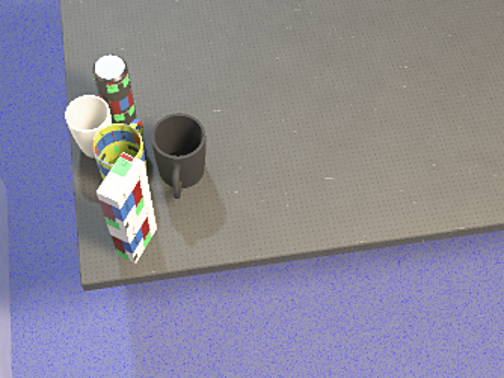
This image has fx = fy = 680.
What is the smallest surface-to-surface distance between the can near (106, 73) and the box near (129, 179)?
Approx. 6.8 in
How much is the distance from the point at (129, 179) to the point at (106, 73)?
Approx. 9.5 in
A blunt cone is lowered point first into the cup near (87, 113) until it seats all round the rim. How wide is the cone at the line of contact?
Approx. 2.5 in
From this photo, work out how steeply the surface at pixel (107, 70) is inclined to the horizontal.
Approx. 1°
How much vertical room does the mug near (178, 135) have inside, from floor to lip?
Approx. 3.7 in
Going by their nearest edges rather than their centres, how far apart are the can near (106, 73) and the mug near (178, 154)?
Approx. 3.1 in
